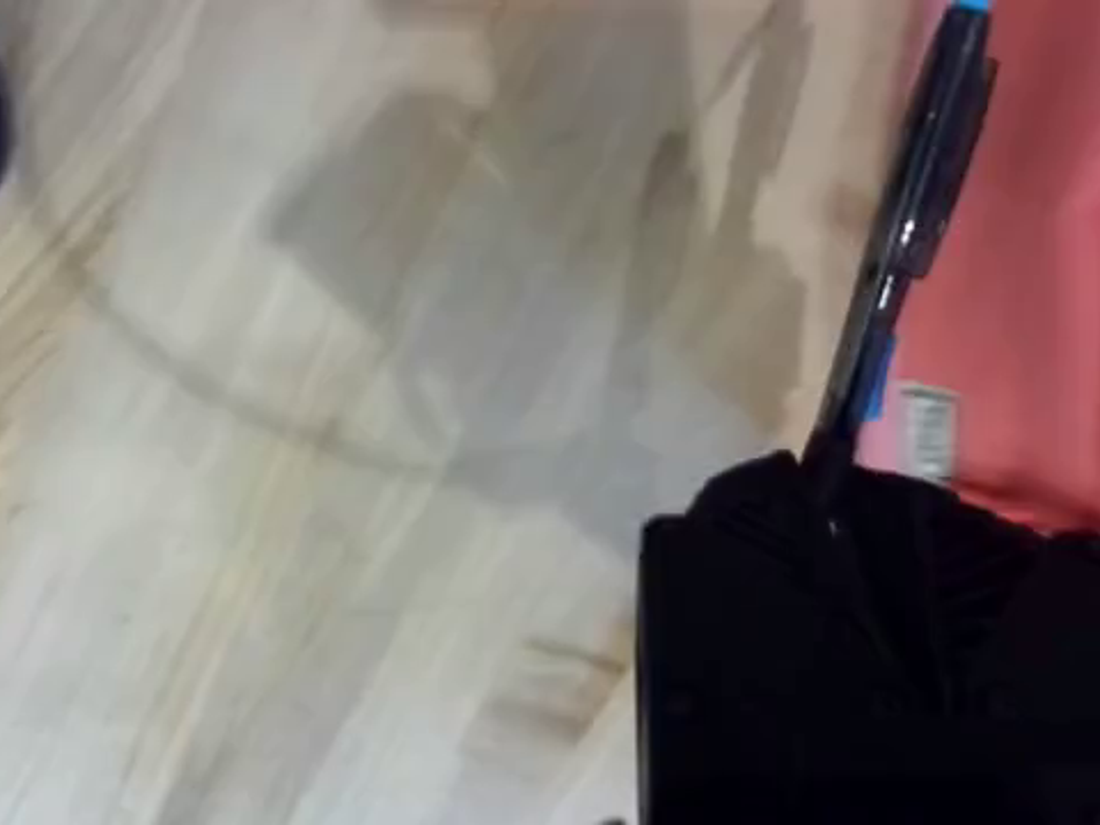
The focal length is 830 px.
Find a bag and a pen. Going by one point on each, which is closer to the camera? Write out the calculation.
Bag: pixel (1089, 255), depth ≈ 22.1 cm
Pen: pixel (906, 230), depth ≈ 17.9 cm
Compare the depths: 17.9 < 22.1
Closer: pen
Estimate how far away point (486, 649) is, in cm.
32.3
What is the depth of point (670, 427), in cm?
30.1
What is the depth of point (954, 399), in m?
0.263
